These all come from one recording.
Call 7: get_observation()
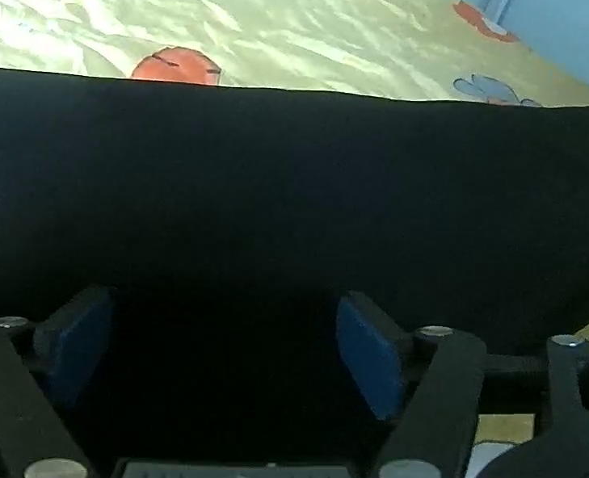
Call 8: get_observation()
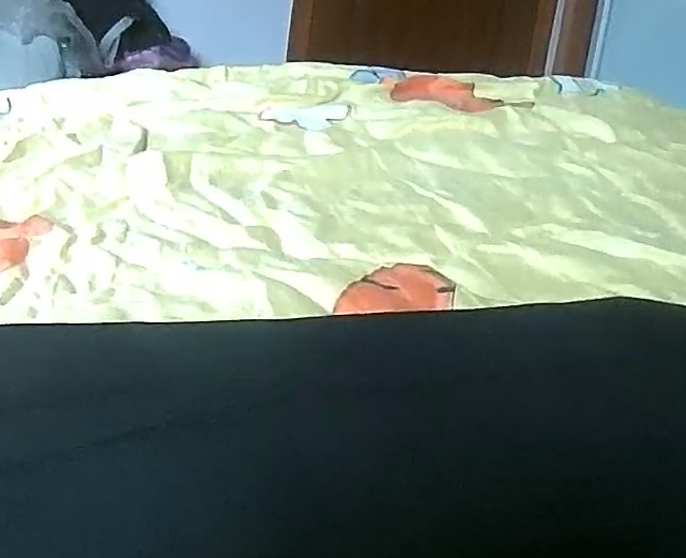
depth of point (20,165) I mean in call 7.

About 16.4 cm

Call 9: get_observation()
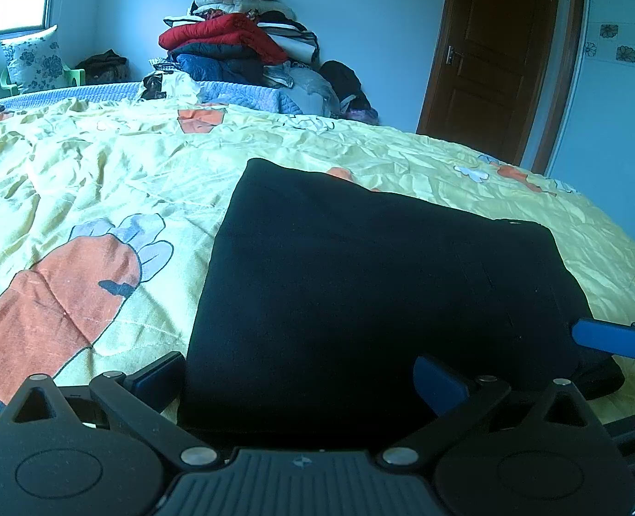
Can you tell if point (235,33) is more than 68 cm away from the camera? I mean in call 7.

Nope

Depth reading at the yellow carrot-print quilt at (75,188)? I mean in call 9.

About 25.4 cm

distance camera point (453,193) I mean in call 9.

About 38.4 cm

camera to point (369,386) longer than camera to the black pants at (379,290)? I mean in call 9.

Nope

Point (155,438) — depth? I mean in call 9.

About 5.8 cm

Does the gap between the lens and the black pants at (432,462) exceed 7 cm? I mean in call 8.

Yep

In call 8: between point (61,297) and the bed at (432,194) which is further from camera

The bed at (432,194)

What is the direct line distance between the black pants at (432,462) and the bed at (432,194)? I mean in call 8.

About 26.4 cm

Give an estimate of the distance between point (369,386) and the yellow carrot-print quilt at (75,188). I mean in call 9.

About 29.7 cm

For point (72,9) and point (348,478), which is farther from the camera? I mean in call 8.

Point (72,9)

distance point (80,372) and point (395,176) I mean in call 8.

About 26.3 cm

